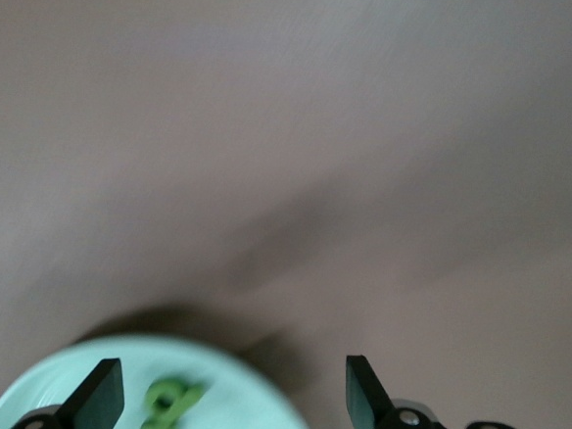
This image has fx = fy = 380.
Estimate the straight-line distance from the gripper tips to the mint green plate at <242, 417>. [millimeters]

85 mm

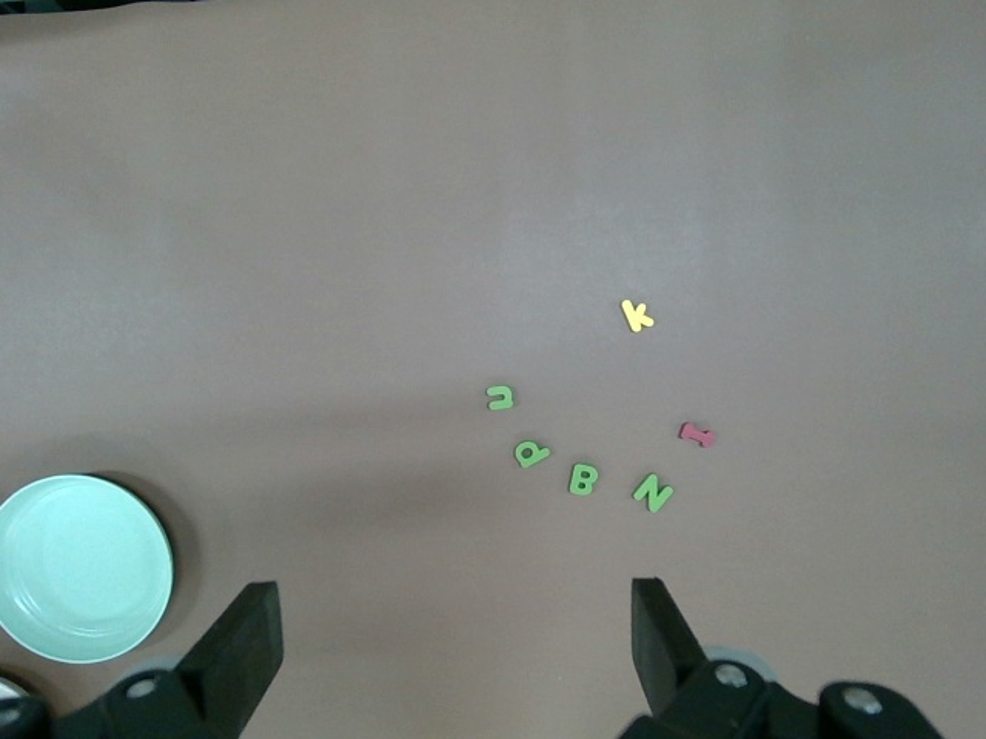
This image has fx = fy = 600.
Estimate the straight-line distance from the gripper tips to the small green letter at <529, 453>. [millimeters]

450 mm

